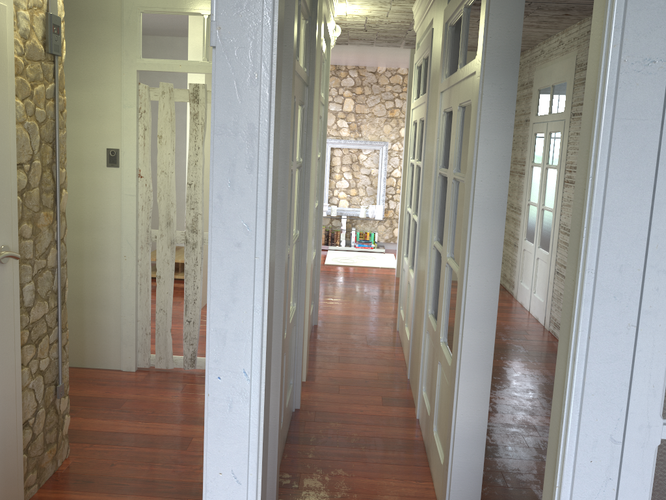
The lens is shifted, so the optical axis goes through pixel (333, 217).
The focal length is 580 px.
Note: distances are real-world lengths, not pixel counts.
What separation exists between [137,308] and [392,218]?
5997 millimetres

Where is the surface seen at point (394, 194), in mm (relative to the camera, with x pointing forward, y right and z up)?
(9625, 1027, 391)

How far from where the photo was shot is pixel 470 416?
2511 millimetres

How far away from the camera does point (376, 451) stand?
10.9 ft

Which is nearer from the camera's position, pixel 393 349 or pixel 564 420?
pixel 564 420

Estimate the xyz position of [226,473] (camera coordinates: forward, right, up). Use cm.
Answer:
(130, -24, -58)

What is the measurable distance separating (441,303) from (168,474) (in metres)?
1.69

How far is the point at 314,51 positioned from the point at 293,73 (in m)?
1.22

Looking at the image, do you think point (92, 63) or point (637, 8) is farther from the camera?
point (92, 63)

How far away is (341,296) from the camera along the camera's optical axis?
21.7ft

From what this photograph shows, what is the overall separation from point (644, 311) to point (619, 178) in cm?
29

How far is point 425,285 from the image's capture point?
366 cm

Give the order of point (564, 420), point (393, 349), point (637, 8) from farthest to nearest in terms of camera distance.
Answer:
point (393, 349), point (564, 420), point (637, 8)

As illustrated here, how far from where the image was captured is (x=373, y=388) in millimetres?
4182

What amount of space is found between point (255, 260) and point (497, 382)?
12.0ft

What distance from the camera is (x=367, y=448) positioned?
336 centimetres

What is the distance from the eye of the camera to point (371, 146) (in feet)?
31.2

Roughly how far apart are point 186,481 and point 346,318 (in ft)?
9.87

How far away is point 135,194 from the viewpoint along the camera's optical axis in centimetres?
409

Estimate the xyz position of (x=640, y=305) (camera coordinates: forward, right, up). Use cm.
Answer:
(123, 65, -19)

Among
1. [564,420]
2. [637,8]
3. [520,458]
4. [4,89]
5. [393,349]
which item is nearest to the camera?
[637,8]

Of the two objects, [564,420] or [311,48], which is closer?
[564,420]

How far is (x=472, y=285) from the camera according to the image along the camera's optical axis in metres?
2.44
